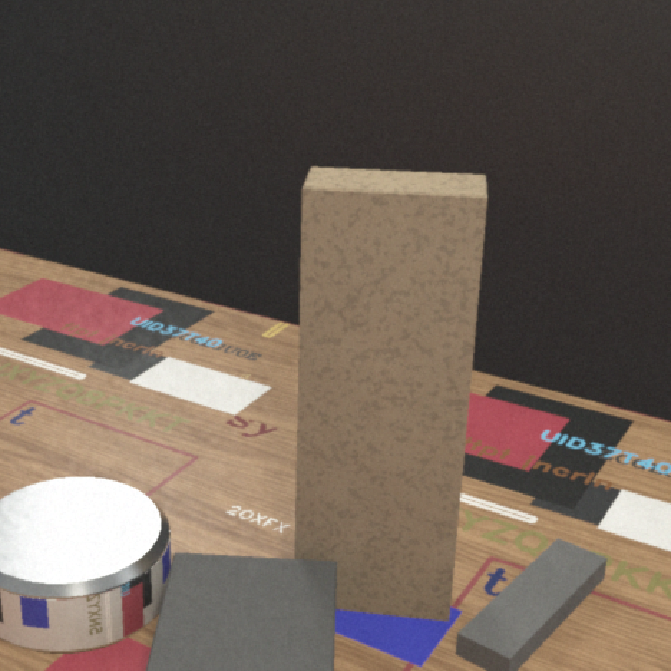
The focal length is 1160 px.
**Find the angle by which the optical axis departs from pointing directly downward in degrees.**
65

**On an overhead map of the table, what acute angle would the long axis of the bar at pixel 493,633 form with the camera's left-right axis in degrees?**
54

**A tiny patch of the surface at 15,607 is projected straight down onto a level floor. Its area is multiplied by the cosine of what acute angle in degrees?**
90

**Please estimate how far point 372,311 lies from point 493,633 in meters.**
0.14

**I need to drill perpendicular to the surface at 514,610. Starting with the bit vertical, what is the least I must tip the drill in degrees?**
0

